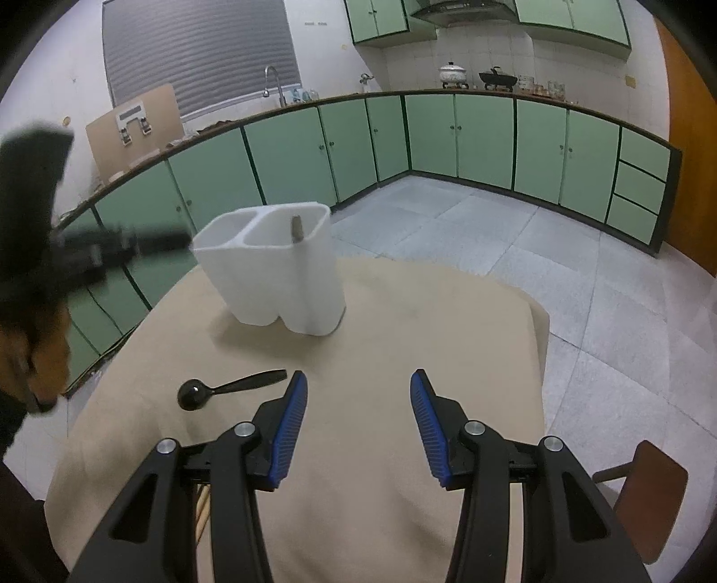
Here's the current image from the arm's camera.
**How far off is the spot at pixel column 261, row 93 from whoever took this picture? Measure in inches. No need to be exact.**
roughly 59 inches

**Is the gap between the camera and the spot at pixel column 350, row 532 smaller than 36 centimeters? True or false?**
true

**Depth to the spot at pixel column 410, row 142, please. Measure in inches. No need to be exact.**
roughly 79 inches

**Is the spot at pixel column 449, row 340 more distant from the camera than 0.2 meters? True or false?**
true

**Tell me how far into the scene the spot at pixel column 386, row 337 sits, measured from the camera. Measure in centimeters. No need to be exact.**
roughly 28 centimeters

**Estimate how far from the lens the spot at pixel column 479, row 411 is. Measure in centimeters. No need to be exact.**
roughly 20 centimeters

